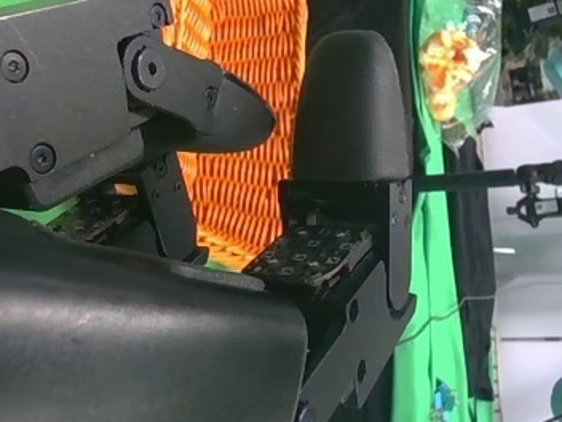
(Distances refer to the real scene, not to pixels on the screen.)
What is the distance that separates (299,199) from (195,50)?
385 mm

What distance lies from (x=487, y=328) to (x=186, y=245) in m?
1.170

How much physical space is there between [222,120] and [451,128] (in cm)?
95.8

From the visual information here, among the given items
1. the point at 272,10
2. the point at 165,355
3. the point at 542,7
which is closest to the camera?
the point at 165,355

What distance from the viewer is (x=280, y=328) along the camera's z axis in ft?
0.323

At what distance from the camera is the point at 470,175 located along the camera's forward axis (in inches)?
33.04

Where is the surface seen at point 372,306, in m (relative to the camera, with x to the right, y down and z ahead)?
(0.021, 0.021, 0.140)

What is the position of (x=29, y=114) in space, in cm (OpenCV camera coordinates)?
(-3.9, -1.5, 9.7)

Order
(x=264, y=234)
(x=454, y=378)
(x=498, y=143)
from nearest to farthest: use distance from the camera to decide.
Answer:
(x=264, y=234), (x=454, y=378), (x=498, y=143)

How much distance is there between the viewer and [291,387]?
101mm

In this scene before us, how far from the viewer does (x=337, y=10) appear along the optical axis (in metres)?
1.031

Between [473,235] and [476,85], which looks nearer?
[476,85]

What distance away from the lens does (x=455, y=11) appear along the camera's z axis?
1006 mm

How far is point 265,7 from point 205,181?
169 millimetres

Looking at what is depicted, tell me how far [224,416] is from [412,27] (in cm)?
98.7

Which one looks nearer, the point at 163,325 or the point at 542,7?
the point at 163,325

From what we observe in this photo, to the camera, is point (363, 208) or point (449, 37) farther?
point (449, 37)

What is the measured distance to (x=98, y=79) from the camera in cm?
10.7

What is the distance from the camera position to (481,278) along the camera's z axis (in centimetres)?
121.1

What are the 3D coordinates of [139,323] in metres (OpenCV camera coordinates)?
(-0.017, 0.014, 0.079)

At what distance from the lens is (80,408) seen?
73 mm

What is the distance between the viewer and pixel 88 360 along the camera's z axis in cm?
7.3

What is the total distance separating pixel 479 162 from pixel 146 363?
4.115ft
